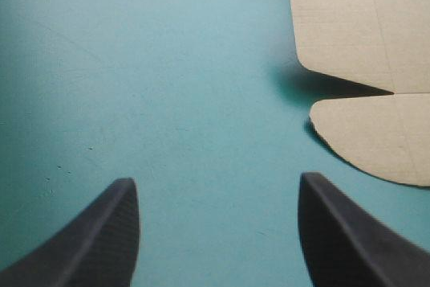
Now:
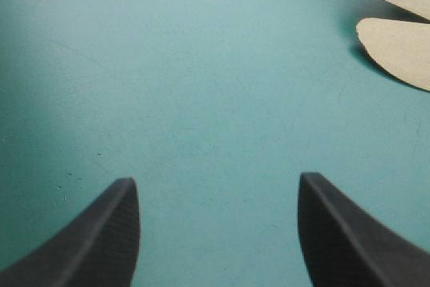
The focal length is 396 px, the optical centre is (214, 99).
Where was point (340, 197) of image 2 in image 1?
on the gripper
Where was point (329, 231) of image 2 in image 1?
on the gripper
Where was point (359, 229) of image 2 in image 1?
on the gripper
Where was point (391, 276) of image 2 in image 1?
on the gripper
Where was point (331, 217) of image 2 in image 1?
on the gripper
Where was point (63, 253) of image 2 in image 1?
on the gripper
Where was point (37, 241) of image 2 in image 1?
[22, 232]
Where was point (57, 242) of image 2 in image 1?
on the gripper
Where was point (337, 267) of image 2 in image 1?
on the gripper
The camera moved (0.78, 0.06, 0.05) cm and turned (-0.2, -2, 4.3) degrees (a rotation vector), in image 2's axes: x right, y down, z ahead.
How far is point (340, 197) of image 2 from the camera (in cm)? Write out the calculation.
In image 1: it moves with the camera, so can't triangulate
Estimated depth ≈ 9.9 cm
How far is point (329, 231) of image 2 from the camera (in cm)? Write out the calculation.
In image 1: it moves with the camera, so can't triangulate
Estimated depth ≈ 9.2 cm
